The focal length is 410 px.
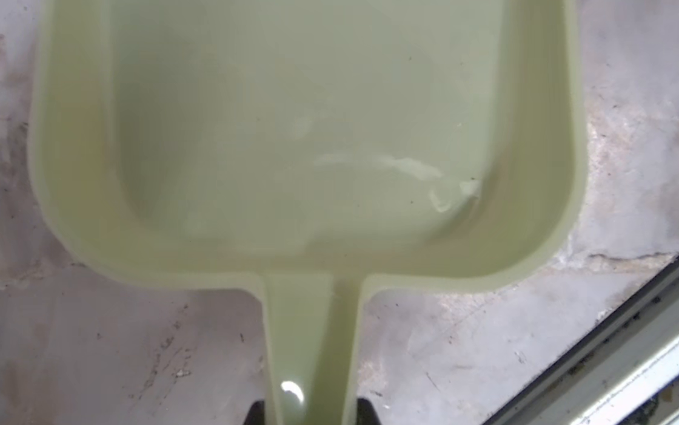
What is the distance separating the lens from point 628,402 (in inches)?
5.48

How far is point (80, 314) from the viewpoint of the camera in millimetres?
143

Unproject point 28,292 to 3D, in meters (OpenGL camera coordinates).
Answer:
(-0.115, -0.027, -0.143)

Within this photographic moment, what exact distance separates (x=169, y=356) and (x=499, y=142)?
126 mm

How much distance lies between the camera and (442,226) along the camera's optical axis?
11.2 centimetres

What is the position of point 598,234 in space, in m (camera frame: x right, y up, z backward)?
(0.078, -0.006, -0.132)

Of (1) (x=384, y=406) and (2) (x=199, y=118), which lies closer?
(2) (x=199, y=118)

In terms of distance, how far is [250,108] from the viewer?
0.109 metres

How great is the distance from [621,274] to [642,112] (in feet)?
0.149

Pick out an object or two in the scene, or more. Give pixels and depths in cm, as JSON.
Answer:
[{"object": "dustpan", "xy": [299, 64], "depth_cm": 11.2}]

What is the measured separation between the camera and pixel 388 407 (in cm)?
14.2

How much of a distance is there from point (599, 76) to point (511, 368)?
8.7 centimetres

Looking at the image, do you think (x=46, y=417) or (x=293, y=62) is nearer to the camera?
(x=293, y=62)

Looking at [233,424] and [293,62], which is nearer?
[293,62]

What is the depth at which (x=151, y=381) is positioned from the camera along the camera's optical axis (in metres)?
0.145

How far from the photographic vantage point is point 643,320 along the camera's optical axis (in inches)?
5.35

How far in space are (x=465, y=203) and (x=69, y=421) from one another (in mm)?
160

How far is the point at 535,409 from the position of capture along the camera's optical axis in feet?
0.464
